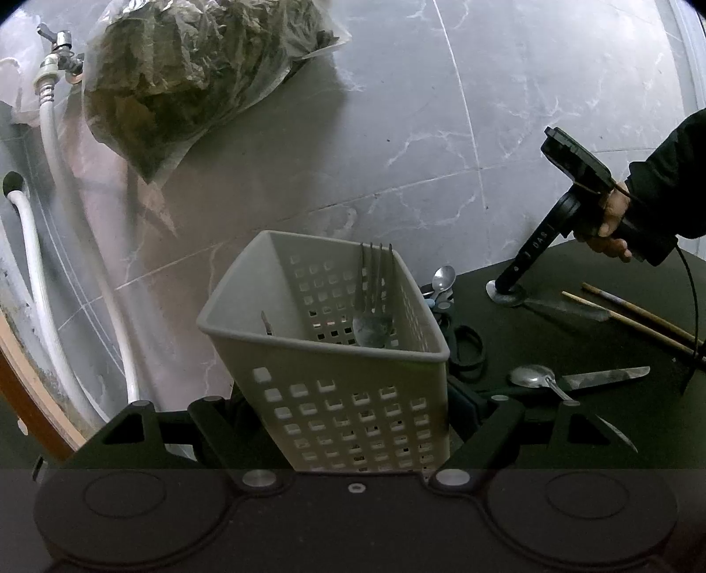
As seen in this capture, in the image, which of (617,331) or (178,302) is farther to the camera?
(178,302)

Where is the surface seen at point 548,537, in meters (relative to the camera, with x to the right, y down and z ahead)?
(0.031, 0.038, 0.035)

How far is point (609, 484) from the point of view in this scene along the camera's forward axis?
0.043 m

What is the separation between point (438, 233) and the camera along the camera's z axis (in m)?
0.424

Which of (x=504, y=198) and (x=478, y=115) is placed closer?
(x=478, y=115)

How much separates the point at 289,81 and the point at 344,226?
196 millimetres

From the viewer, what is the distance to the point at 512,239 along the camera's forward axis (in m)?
0.443

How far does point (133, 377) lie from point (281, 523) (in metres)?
0.449

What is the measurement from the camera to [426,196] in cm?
40.1

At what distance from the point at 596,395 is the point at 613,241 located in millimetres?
164

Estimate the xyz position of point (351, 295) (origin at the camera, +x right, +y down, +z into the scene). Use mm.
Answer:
(-3, -3, 199)

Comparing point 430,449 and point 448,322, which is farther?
point 448,322

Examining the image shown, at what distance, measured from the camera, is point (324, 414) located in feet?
0.356

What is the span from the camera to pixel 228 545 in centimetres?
3.8

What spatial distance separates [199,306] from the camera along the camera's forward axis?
1.374 ft

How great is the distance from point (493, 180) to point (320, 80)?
10.33 inches

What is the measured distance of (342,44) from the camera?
0.269 metres

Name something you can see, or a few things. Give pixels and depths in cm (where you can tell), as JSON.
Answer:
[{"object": "tap", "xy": [58, 42]}, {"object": "knife", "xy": [608, 376], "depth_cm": 21.8}, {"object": "fork", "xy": [373, 303], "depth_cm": 19.8}, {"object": "dark sleeve", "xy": [670, 185]}]
